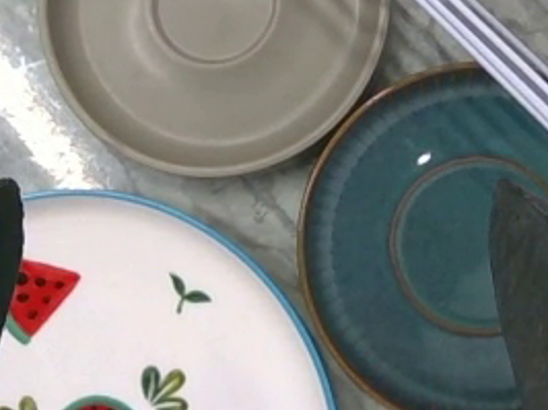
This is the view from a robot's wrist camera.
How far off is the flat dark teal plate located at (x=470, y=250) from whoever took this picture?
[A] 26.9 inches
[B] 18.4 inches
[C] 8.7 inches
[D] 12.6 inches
[D]
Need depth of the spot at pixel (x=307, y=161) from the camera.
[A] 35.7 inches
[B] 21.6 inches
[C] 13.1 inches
[C]
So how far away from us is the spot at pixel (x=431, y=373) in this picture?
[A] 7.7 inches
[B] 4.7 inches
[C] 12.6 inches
[C]
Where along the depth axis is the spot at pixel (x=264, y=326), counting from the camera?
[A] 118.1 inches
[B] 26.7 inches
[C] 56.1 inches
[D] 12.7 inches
[D]
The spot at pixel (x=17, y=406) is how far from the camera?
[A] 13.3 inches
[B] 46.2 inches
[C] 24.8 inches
[A]
